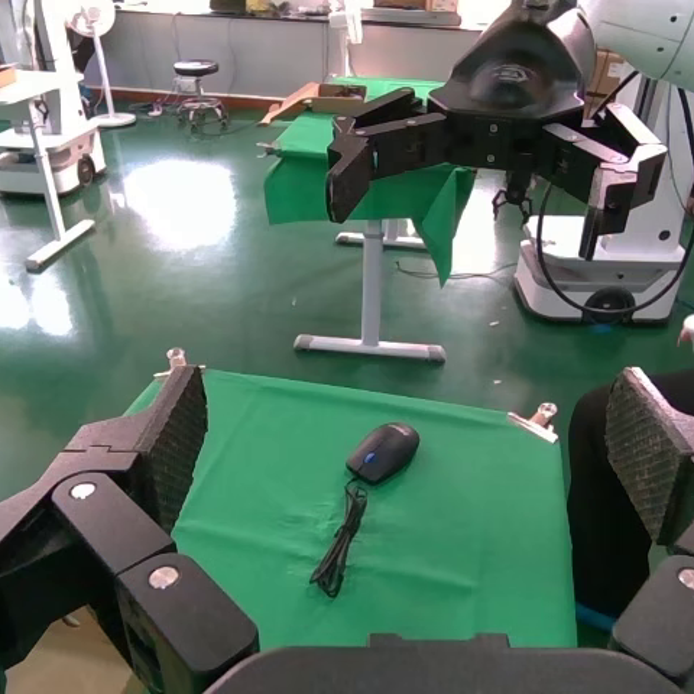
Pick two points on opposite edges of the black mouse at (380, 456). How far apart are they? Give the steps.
Physical size ≈ 8.7 cm
Edges: (360, 477), (410, 427)
Size in the image = √((410 - 360)² + (477 - 427)²) = 71 px
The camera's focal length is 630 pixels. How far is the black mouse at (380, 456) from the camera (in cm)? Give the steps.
Depth = focal length × physical size / size in the image = 630 × 8.7 / 71 = 77.2 cm
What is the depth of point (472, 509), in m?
0.712
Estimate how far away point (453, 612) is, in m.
0.600
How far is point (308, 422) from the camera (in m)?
0.831
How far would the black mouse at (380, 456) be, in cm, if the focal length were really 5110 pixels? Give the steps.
Depth = focal length × physical size / size in the image = 5110 × 8.7 / 71 = 626.2 cm
